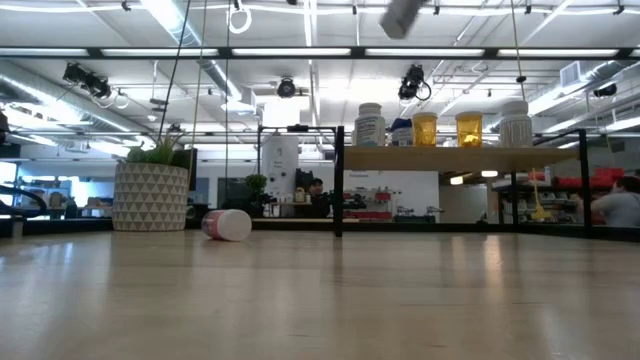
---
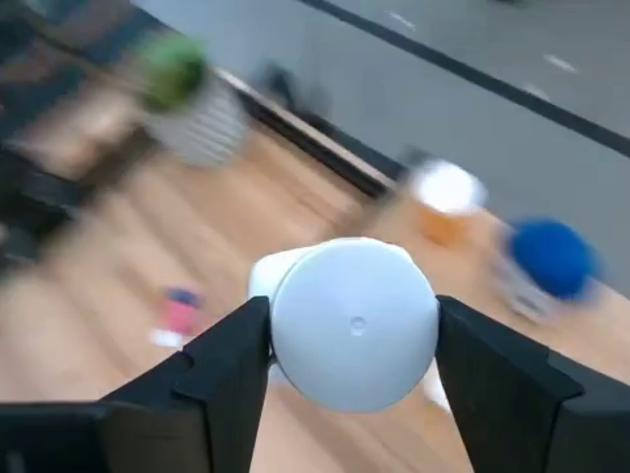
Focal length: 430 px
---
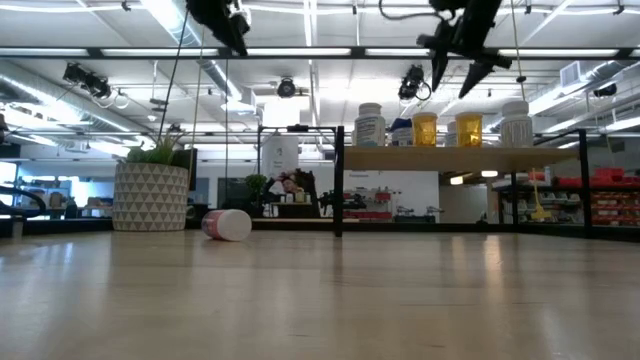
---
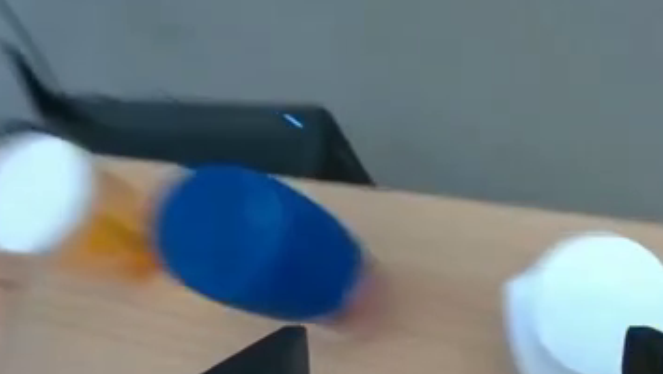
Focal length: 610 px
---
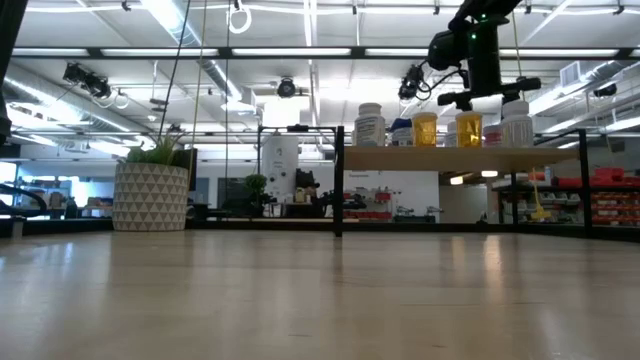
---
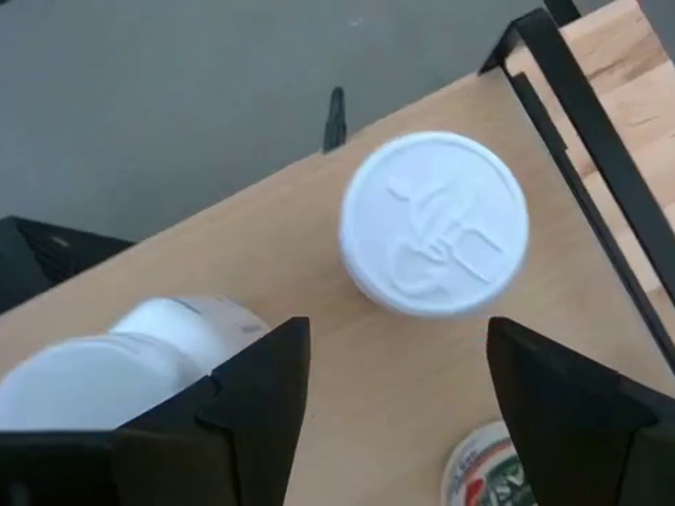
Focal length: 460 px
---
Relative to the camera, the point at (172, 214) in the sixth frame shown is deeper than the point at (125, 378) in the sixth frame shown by 3.6ft.
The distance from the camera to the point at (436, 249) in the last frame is 0.3ft.
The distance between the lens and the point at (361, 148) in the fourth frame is 4.6ft.
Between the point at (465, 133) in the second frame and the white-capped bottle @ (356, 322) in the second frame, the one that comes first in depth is the white-capped bottle @ (356, 322) in the second frame.
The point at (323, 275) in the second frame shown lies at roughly 0.3ft from the camera.
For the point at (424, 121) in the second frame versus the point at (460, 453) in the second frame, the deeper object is the point at (424, 121) in the second frame.
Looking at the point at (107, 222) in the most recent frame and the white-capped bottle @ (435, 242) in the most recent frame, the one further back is the point at (107, 222) in the most recent frame.
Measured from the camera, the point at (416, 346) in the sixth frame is 0.5ft away.
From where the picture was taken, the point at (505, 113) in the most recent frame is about 0.6ft away.
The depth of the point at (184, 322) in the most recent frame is 0.3ft.
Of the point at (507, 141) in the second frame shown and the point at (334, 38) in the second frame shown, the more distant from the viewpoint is the point at (334, 38) in the second frame shown.
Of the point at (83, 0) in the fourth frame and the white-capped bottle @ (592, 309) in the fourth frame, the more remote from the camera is the point at (83, 0) in the fourth frame.
